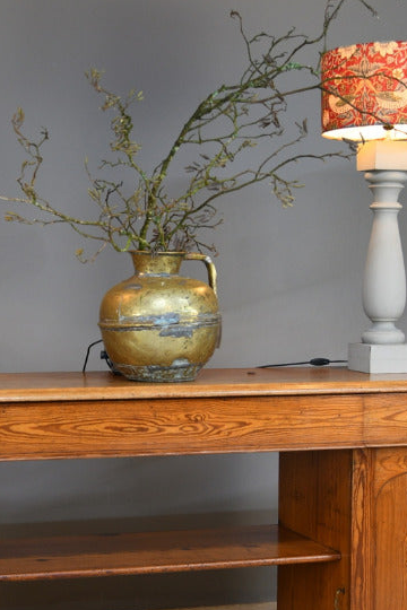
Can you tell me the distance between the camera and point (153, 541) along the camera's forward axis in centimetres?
319

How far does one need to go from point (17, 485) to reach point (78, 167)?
1.03 metres

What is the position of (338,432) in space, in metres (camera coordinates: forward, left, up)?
(2.95, -0.33, -0.31)

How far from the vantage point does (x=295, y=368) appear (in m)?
3.43

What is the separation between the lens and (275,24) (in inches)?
159

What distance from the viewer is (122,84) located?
3.91 metres

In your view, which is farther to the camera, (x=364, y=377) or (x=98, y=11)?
(x=98, y=11)

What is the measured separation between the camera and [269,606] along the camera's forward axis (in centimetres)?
402

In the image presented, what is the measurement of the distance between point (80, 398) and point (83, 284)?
3.86 ft

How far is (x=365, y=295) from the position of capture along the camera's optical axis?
3285mm

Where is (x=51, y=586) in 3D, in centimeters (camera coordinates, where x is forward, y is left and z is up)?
(384, 49, -91)

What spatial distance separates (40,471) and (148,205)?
46.4 inches

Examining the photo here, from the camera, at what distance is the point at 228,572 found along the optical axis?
402 cm

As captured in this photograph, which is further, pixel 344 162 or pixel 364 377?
pixel 344 162

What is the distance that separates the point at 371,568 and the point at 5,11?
205 centimetres

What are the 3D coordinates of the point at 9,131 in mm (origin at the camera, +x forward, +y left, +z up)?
(3813, 609, 542)

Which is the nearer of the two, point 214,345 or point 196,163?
point 214,345

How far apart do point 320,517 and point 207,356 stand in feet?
1.81

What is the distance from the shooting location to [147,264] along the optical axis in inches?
118

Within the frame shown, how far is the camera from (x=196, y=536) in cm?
326

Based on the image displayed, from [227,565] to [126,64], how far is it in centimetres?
175
